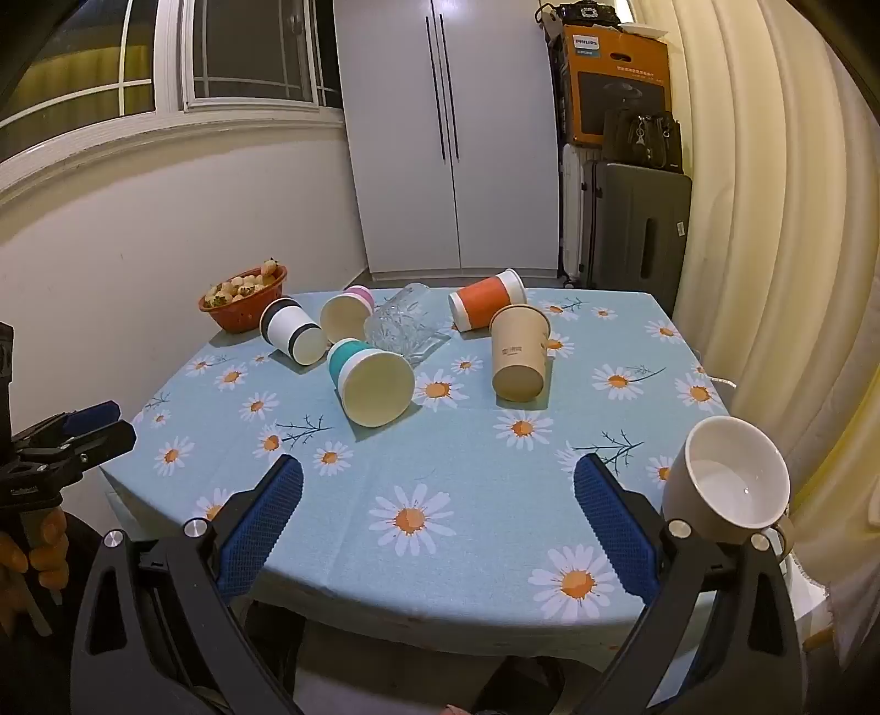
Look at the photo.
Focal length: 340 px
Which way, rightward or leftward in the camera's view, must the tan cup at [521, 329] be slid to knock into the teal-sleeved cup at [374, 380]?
leftward

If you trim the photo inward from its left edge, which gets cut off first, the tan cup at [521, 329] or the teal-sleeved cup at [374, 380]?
the teal-sleeved cup

